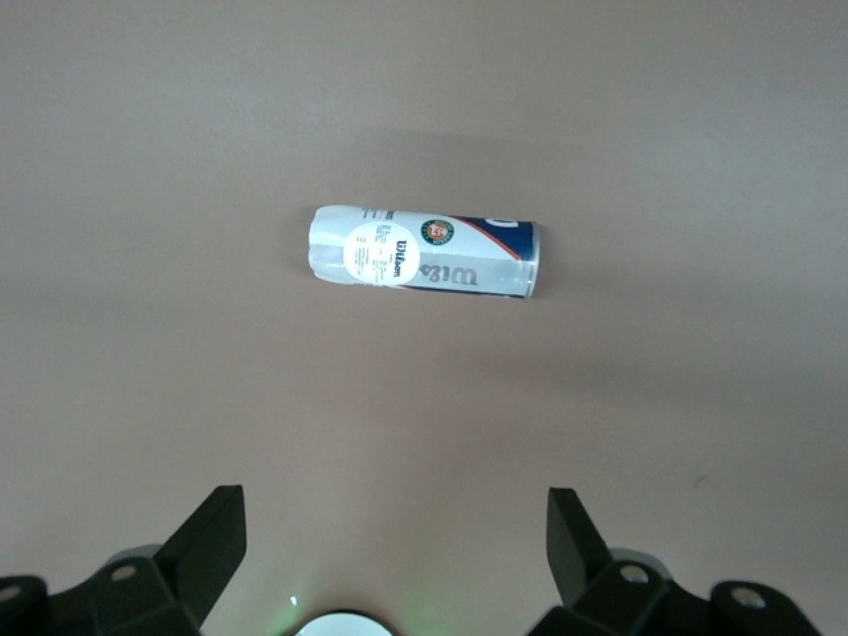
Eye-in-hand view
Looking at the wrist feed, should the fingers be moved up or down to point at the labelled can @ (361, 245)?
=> Up
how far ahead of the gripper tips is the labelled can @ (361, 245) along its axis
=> 31.4 cm
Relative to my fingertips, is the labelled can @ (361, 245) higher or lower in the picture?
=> Higher
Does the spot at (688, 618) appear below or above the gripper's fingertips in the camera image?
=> Below
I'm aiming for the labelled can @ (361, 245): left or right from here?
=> Left
